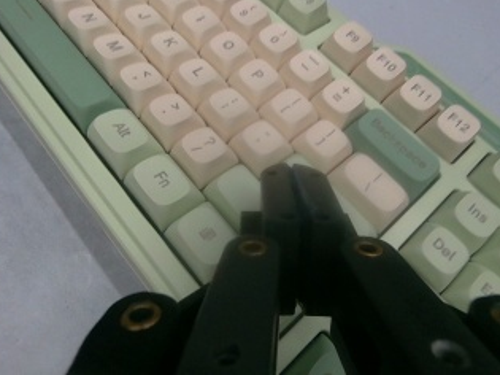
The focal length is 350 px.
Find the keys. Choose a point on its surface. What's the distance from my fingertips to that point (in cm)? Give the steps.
Where the fingertips would meet: pixel (288, 204), depth ~ 11.2 cm
Keys: pixel (203, 72), depth ~ 13.4 cm
Ahead = object depth - fingertip depth = 13.4 - 11.2 = 2.2 cm
Right of the fingertips ~ -3.1 cm
Down from the fingertips ~ -5.0 cm
Straight-line distance = sqrt(ahead**2 + right**2 + down**2) = sqrt(2.2**2 + (-3.1)**2 + (-5.0)**2) = 6.3 cm
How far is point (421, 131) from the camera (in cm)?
13.9
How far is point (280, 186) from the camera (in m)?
0.09
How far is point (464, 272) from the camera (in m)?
0.12
